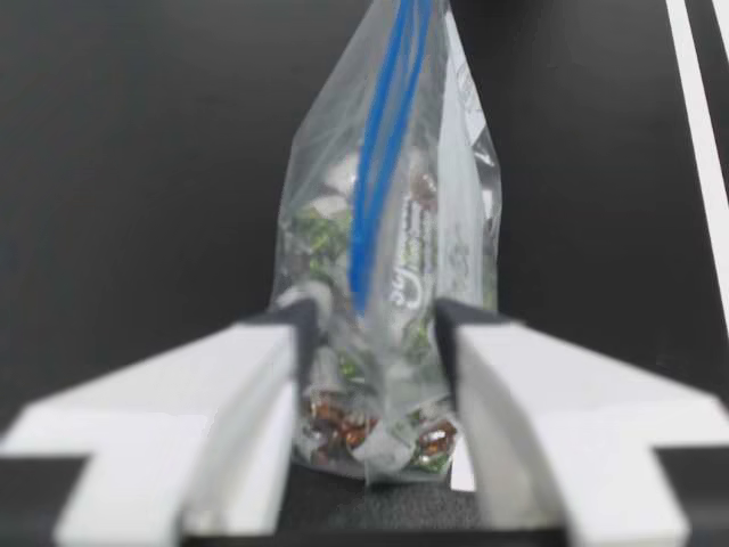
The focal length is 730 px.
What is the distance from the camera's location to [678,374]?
0.283m

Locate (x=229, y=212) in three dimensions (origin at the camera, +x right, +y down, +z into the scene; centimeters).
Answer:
(-7.0, -2.5, 32.4)

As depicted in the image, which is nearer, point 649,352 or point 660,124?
point 649,352

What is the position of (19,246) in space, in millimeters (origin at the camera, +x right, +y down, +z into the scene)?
(-157, -10, 311)

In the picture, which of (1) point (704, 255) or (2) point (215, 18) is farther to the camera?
(2) point (215, 18)

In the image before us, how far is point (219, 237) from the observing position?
0.316m

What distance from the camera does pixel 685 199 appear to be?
0.334 meters

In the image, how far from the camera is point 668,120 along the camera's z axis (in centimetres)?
36.4

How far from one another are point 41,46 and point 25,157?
0.082 m

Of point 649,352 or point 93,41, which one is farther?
point 93,41

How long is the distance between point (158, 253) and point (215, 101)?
0.311 feet

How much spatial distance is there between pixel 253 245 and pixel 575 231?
0.464ft

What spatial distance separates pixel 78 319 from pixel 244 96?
14.1 cm

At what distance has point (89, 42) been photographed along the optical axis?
0.388 meters

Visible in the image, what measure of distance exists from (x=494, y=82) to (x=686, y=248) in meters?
0.130

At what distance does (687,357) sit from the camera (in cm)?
28.8

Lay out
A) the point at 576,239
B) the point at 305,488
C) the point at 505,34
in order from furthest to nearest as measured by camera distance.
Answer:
1. the point at 505,34
2. the point at 576,239
3. the point at 305,488

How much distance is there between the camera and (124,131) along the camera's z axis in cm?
35.1

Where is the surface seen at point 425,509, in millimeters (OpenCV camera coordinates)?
(13, 84, 253)

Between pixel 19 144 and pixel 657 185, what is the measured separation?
0.302m

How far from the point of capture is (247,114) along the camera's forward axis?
1.179 feet

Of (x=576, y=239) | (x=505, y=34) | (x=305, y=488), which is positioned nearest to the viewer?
(x=305, y=488)

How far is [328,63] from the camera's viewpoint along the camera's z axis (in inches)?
15.07
